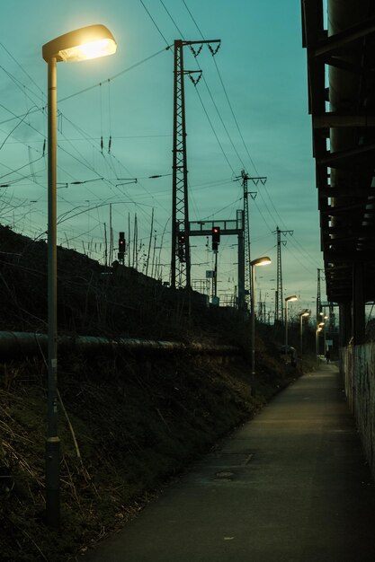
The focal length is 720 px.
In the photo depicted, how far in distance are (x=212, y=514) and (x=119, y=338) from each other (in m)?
7.11

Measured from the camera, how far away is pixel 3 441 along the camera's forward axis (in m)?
8.25

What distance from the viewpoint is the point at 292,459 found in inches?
576

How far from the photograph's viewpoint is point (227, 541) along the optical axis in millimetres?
7949

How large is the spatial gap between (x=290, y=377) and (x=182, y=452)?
41069 millimetres

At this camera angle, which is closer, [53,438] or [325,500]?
[53,438]

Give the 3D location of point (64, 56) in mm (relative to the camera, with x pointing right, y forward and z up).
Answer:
(-1380, 8031, 2524)

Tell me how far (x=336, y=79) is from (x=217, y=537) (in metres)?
7.73

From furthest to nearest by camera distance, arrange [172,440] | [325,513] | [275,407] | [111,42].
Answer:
[275,407] → [172,440] → [325,513] → [111,42]

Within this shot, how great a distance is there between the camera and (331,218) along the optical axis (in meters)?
22.2

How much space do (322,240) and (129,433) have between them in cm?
1407

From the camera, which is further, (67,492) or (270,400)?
(270,400)

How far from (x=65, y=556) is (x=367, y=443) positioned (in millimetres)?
8526

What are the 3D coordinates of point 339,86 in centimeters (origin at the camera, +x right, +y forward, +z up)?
(259, 1221, 332)

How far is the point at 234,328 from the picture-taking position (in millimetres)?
42531

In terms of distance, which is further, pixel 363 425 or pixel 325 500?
pixel 363 425

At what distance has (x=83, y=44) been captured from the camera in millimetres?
7836

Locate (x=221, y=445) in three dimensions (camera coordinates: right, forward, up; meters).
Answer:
(0.81, 17.06, -3.93)

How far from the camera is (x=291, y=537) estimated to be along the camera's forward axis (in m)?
8.09

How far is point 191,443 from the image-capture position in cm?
1532

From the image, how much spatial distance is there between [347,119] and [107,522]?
25.4 ft

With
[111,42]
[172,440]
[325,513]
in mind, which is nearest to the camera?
[111,42]

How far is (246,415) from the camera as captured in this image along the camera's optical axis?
954 inches
